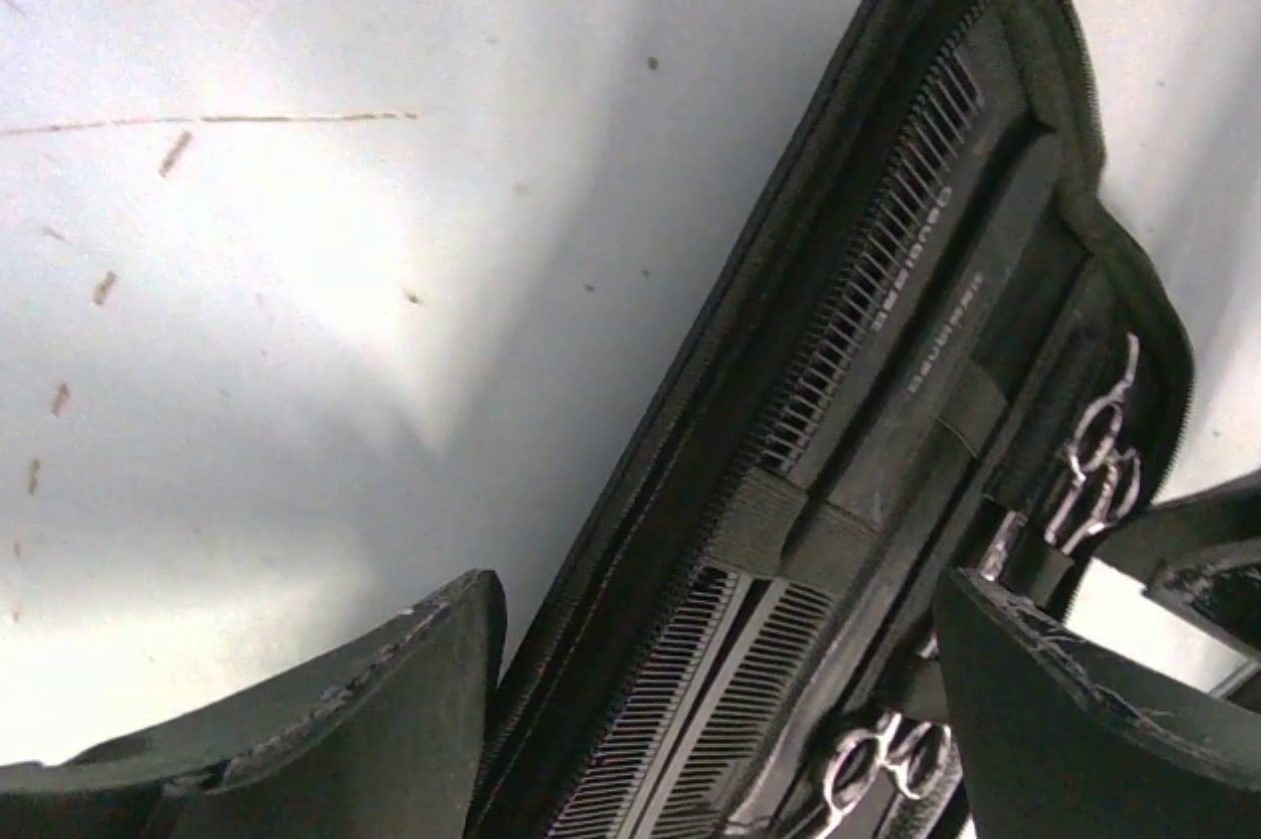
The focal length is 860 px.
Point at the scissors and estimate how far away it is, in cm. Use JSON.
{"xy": [1102, 468], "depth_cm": 27.6}
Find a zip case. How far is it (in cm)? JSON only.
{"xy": [909, 426], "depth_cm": 20.0}
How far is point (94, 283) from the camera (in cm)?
10.9
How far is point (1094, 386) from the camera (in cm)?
26.0
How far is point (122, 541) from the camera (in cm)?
12.1
